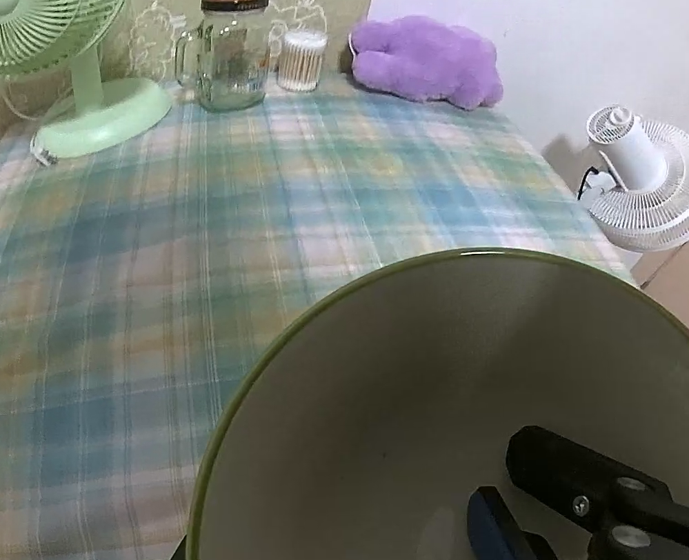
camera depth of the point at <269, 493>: 7.8 cm
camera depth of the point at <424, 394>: 10.7 cm
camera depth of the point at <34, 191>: 33.8 cm
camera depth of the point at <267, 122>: 44.8 cm
